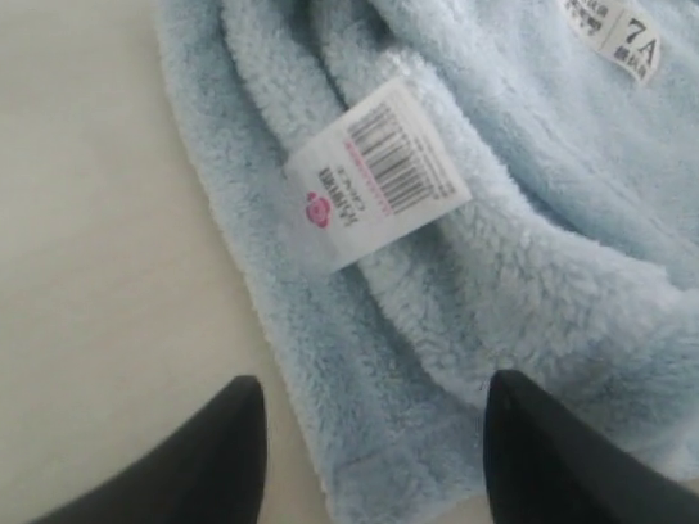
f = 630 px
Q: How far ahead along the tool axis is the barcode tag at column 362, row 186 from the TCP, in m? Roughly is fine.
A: 0.05 meters
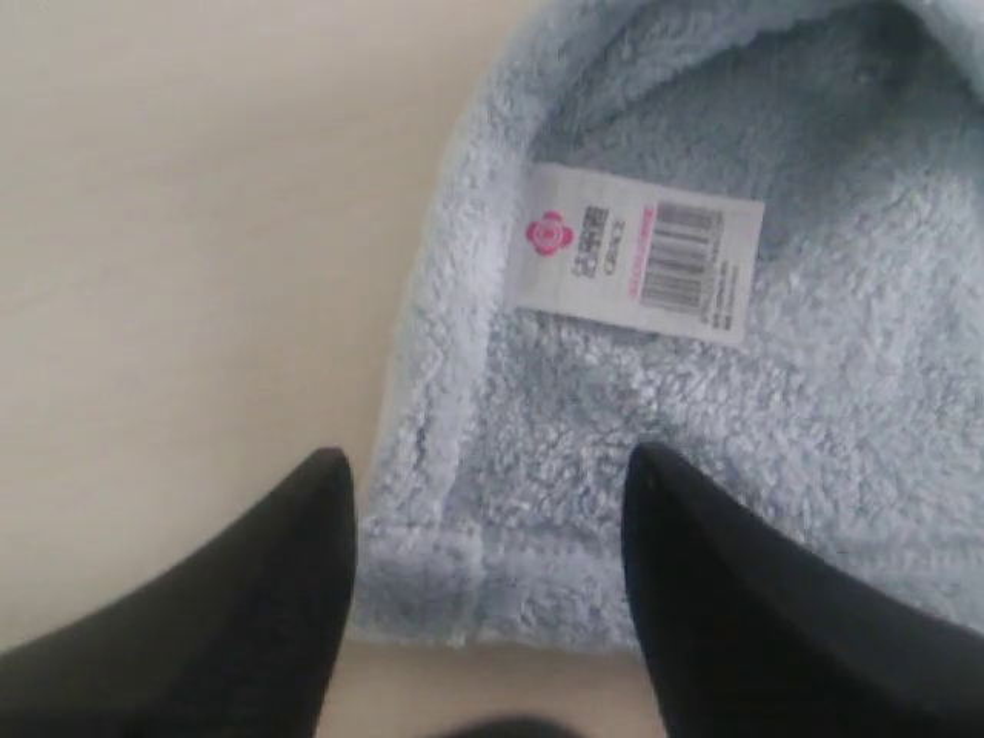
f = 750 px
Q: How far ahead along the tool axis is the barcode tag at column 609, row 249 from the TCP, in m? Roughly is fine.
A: 0.04 meters
